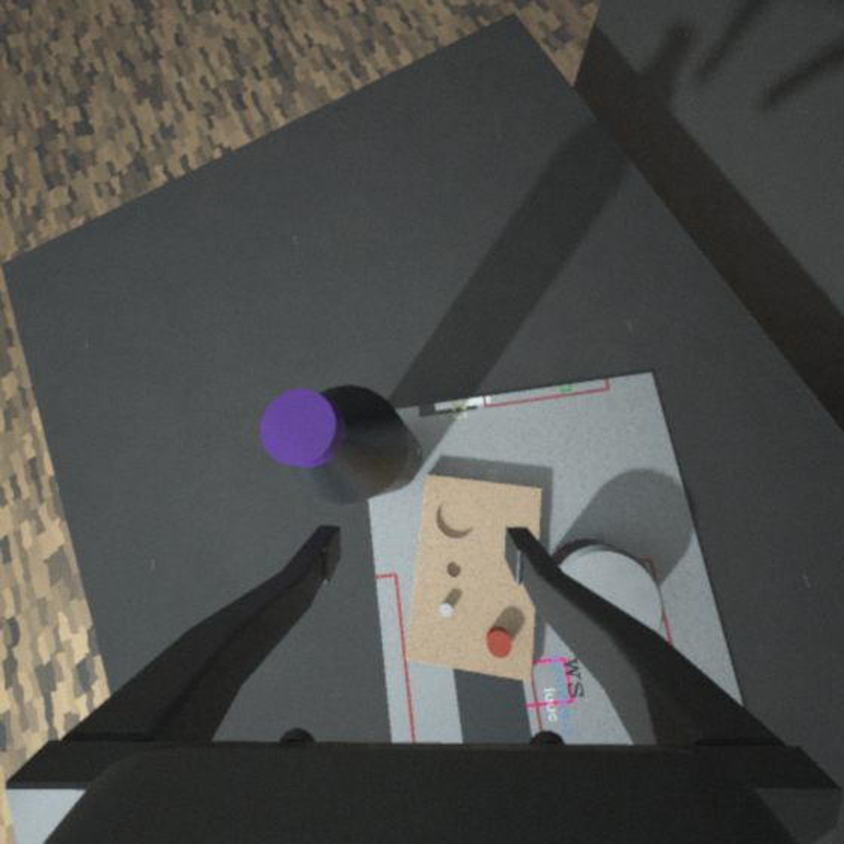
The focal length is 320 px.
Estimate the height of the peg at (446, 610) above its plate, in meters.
About 0.006 m
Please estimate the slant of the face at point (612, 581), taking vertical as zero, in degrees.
About 90 deg
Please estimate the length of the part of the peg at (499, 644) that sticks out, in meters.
About 0.009 m
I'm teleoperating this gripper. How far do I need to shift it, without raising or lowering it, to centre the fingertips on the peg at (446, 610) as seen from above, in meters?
About 0.088 m
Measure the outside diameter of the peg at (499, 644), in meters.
About 0.020 m
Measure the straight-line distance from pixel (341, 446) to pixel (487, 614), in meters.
About 0.228 m
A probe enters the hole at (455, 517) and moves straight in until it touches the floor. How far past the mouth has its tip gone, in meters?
About 0.003 m
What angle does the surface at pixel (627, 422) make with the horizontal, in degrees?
About 0 deg
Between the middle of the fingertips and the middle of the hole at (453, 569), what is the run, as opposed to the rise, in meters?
About 0.058 m
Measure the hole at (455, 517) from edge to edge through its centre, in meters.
About 0.036 m
